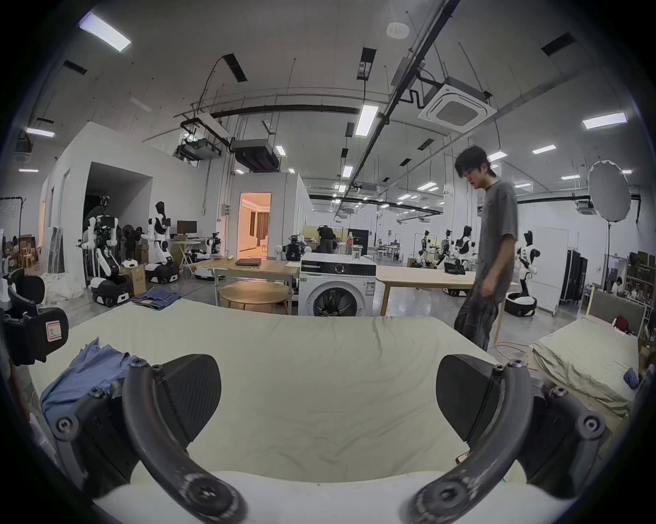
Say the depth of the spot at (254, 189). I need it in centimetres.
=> 598.1 centimetres
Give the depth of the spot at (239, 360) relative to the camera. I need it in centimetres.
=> 59.7 centimetres
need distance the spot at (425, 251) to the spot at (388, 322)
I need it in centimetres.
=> 579.8 centimetres
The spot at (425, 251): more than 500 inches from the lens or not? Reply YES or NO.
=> NO
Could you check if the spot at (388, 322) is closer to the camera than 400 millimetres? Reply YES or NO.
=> NO
